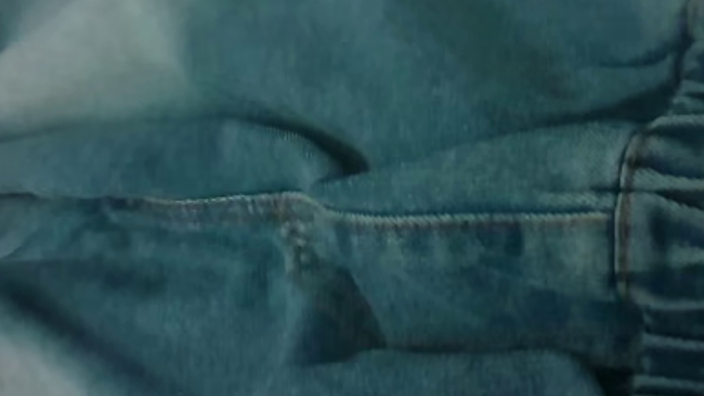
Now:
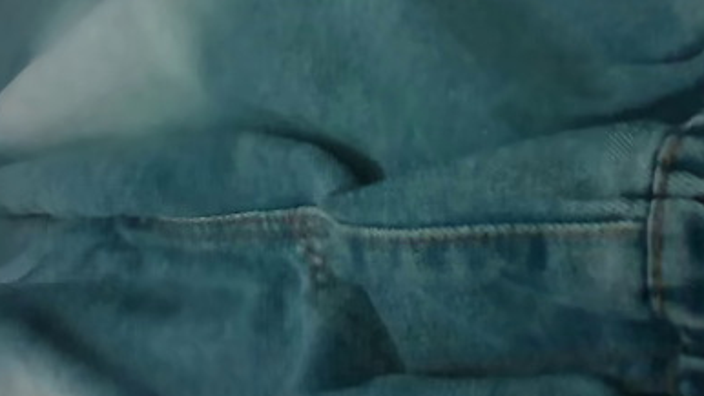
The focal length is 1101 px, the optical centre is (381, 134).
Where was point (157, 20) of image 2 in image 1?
[142, 10]
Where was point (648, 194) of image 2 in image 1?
[615, 188]
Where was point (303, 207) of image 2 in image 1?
[288, 192]
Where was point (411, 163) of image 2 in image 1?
[394, 154]
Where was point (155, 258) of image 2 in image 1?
[142, 238]
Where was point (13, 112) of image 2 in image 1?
out of view
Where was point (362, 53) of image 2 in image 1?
[345, 49]
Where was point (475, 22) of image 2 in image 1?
[454, 23]
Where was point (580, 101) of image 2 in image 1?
[553, 100]
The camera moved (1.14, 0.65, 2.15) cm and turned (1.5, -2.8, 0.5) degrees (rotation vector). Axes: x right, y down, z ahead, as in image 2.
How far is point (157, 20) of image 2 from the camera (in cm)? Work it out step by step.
Same point in image 1: (142, 10)
Lens distortion: small
Without the rotation = (142, 10) rotated by (-1.5, 2.8, -0.5) degrees = (197, 42)
Shift in x = 197 - 157 = 40 px
Pixels from centre = 197 - 381 = -184 px
Depth = (focal length · move right - pixels from centre · move ahead) / shift = (1101 · 1.14 - (-184) · 2.15) / 40 = (1255.14 - (-395.6)) / 40 = 1650.74 / 40 = 41.3 cm
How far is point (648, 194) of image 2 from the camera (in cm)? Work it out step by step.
Same point in image 1: (615, 188)
Lens distortion: small
Without the rotation = (615, 188) rotated by (-1.5, 2.8, -0.5) degrees = (673, 215)
Shift in x = 673 - 648 = 25 px
Pixels from centre = 673 - 381 = 292 px
Depth = (focal length · move right - pixels from centre · move ahead) / shift = (1101 · 1.14 - 292 · 2.15) / 25 = (1255.14 - 627.8) / 25 = 627.34 / 25 = 25.1 cm
